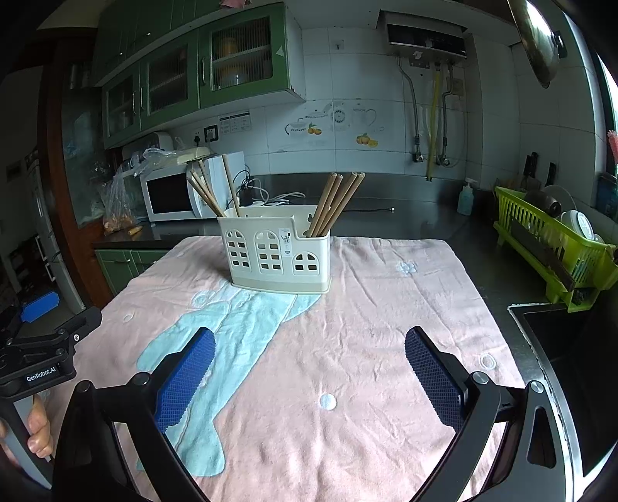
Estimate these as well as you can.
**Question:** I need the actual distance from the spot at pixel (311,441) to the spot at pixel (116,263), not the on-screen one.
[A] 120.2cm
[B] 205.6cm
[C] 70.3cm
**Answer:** A

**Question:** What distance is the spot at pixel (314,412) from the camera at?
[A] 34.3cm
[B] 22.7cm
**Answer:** B

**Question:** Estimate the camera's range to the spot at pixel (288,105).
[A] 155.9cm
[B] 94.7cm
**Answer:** B

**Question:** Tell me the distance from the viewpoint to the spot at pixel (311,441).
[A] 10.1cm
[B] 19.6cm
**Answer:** B

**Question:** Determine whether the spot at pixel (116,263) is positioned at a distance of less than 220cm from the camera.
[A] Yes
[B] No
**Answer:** A

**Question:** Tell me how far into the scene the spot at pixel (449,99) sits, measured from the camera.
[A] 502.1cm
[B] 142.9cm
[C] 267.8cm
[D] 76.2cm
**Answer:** D

